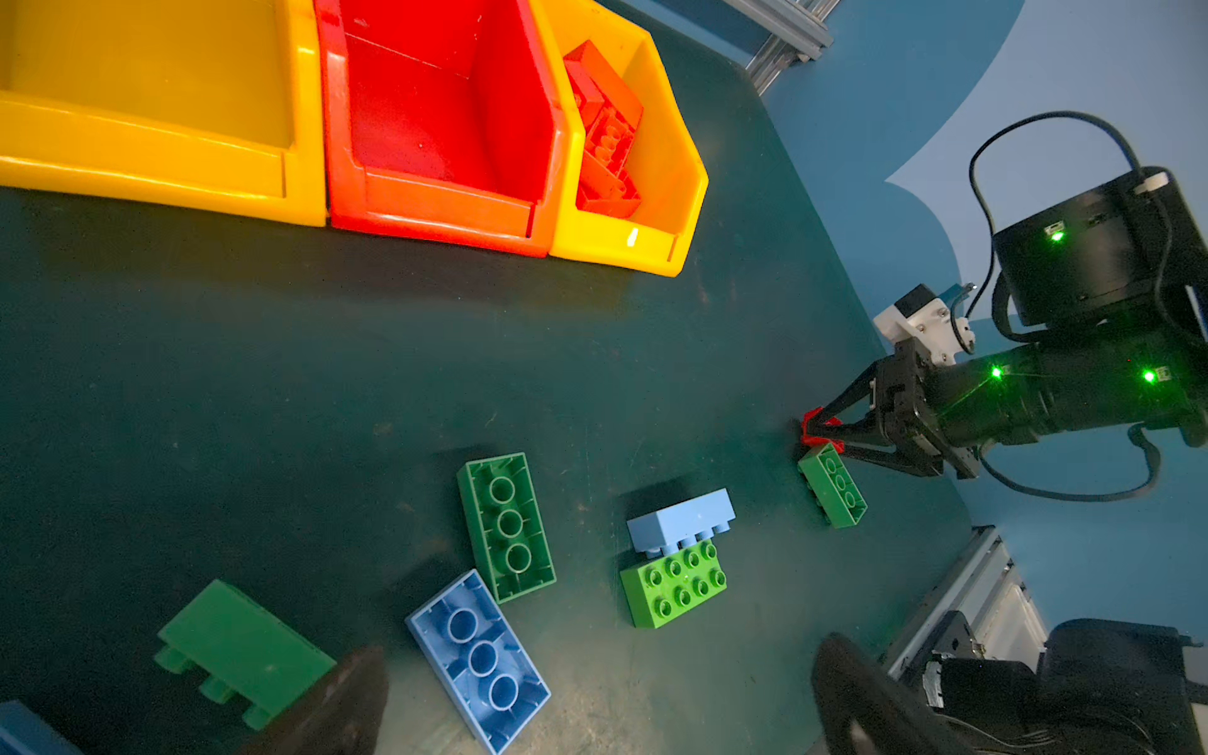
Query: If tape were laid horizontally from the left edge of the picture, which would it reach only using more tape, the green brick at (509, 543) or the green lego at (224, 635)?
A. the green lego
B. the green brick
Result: B. the green brick
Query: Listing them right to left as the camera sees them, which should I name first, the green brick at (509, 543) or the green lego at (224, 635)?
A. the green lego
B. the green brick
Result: B. the green brick
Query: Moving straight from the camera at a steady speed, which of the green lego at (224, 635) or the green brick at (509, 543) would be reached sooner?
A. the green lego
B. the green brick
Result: A. the green lego
